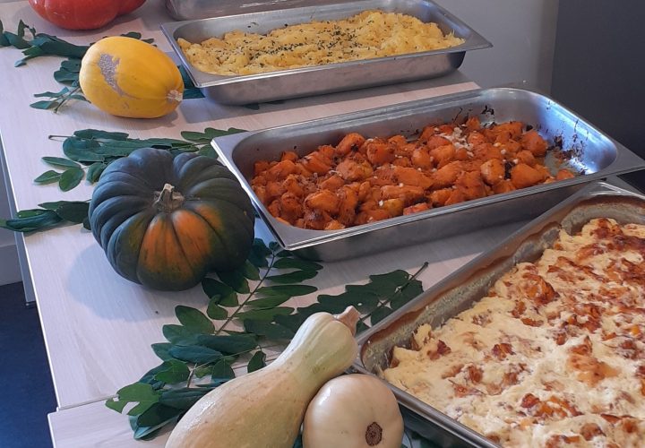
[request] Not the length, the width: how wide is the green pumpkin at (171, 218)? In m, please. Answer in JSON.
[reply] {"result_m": 0.211}
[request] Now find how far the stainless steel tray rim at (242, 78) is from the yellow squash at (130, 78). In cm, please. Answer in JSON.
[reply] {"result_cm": 17.6}
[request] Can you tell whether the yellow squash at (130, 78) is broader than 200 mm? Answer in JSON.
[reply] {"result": false}
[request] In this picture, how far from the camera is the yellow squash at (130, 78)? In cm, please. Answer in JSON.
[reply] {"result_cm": 197.3}
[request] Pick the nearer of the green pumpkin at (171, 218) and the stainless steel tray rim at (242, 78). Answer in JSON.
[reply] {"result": "green pumpkin"}
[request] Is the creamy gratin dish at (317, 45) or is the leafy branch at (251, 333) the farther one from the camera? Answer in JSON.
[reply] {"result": "creamy gratin dish"}
